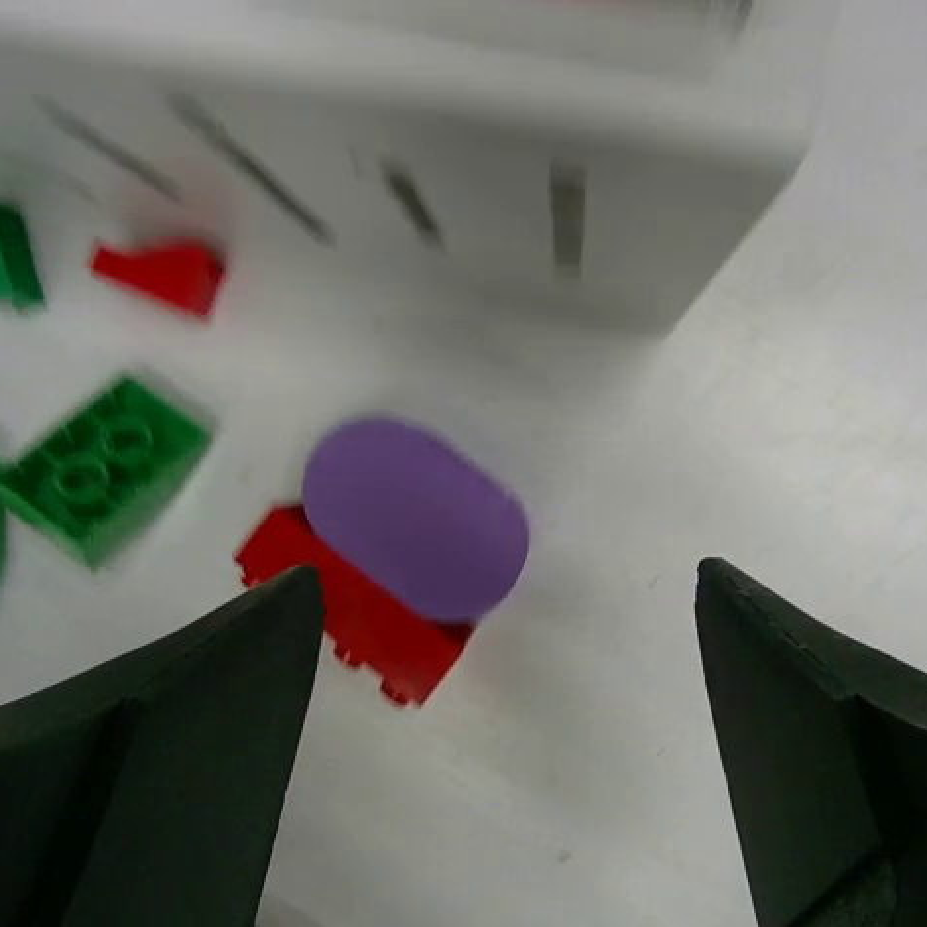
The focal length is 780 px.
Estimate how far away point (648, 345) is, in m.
0.231
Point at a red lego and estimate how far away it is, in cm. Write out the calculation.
Location: (376, 630)
Edges: (256, 529), (445, 673)
Size in the image = √((445 - 256)² + (673 - 529)²) = 238 px
Real size ≈ 6.3 cm
Distance from the camera = focal length × real size / size in the image = 780 × 6.3 / 238 = 20.6 cm
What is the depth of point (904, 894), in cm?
6.7
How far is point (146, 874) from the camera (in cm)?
8.2
